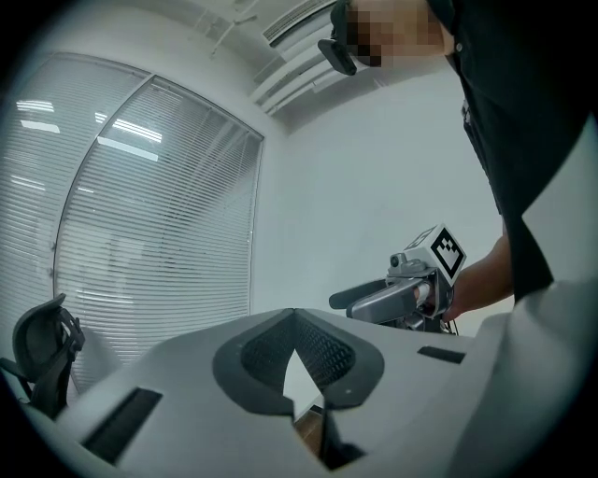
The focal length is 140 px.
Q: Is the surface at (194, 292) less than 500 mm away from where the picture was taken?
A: No.
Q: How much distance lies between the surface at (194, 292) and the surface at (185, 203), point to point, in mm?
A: 497 mm.
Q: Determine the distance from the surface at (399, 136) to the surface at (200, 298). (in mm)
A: 1589 mm.
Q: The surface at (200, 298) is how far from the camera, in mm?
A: 649 mm.
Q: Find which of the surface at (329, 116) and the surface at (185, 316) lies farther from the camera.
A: The surface at (329, 116).
